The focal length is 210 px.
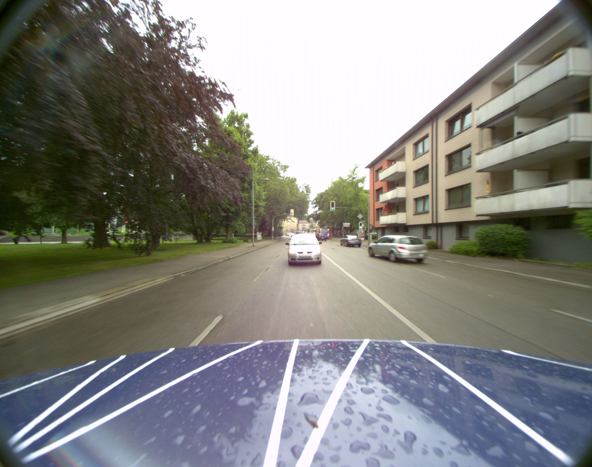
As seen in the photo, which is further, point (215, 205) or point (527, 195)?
point (215, 205)

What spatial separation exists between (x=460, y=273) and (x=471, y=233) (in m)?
8.70

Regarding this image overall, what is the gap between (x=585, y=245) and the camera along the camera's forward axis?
917 cm

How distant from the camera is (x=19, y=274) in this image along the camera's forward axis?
770 centimetres

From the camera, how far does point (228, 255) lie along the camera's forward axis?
1635cm

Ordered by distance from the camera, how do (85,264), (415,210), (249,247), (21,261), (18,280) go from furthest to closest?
(249,247), (415,210), (21,261), (85,264), (18,280)

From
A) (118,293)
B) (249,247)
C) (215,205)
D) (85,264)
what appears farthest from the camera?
(249,247)

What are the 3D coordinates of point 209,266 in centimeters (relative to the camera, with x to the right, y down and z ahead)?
(-472, 164, 1119)

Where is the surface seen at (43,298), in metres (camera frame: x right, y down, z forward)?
(-6.35, 1.57, 5.21)

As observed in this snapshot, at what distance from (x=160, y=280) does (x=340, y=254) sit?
12022 mm

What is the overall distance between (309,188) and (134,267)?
5357 centimetres

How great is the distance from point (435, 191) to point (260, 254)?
52.5 ft

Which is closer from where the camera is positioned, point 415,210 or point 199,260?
point 199,260

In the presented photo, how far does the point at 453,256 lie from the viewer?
545 inches

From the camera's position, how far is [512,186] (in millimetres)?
12703

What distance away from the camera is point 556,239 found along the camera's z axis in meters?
10.2

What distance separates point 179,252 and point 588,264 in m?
24.0

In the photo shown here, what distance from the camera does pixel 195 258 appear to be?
14.4 metres

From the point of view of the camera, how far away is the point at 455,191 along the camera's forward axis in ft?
53.6

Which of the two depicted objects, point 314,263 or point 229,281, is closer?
point 229,281

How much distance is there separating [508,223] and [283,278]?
14.0 meters

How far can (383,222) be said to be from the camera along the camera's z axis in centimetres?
2555

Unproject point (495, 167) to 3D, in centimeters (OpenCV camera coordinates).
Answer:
(1134, -389, 1186)
